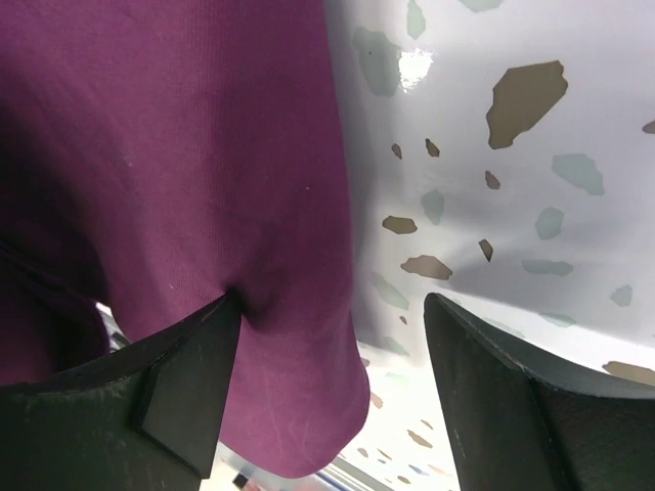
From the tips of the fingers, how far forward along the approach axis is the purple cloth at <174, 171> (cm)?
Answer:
To be level with the purple cloth at <174, 171>, the gripper must still advance 1.3 cm.
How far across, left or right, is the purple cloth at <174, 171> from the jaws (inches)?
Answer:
To be in line with the purple cloth at <174, 171>, the fingertips should slide 1.8 in to the left.
